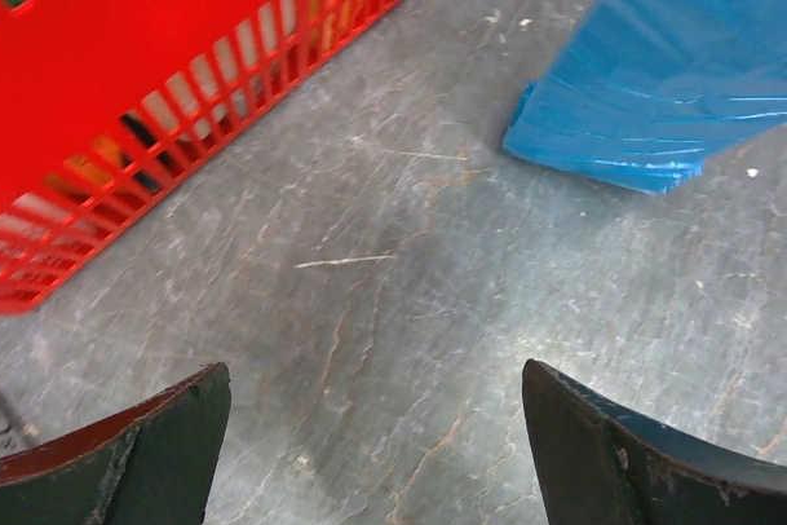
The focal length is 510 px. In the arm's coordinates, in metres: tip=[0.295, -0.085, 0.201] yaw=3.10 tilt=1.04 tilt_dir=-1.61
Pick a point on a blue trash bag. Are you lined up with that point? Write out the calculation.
Blue trash bag: pixel (629, 129)
Where the gripper would land if lowered straight down: (376, 390)
Offset right in the image ≈ 0.142 m
Offset up in the image ≈ 0.142 m
Image right, in the arm's axes = (cos(yaw), sin(yaw)) = (cos(3.10), sin(3.10)) = (-0.999, 0.042)
Image up, in the arm's axes = (-sin(yaw), cos(yaw)) = (-0.042, -0.999)
Move = offset right × image right + offset up × image up = 0.142 × (-0.999, 0.042) + 0.142 × (-0.042, -0.999) = (-0.148, -0.136) m
Goal = tip + move = (0.295, -0.085) + (-0.148, -0.136) = (0.147, -0.221) m
Distance to move = √((-0.148)² + (-0.136)²) = 0.201 m
Lined up (within 0.02 m)? 0.201 ≥ 0.02, so no
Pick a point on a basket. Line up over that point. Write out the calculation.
Basket: pixel (96, 102)
Where the gripper would land if lowered straight down: (376, 390)
Offset right in the image ≈ -0.125 m
Offset up in the image ≈ 0.125 m
Image right, in the arm's axes = (cos(yaw), sin(yaw)) = (cos(3.10), sin(3.10)) = (-0.999, 0.042)
Image up, in the arm's axes = (-sin(yaw), cos(yaw)) = (-0.042, -0.999)
Move = offset right × image right + offset up × image up = -0.125 × (-0.999, 0.042) + 0.125 × (-0.042, -0.999) = (0.120, -0.130) m
Goal = tip + move = (0.295, -0.085) + (0.120, -0.130) = (0.415, -0.215) m
Distance to move = √(0.120² + (-0.130)²) = 0.177 m
Lined up already (within 0.02 m)? 0.177 ≥ 0.02, so no
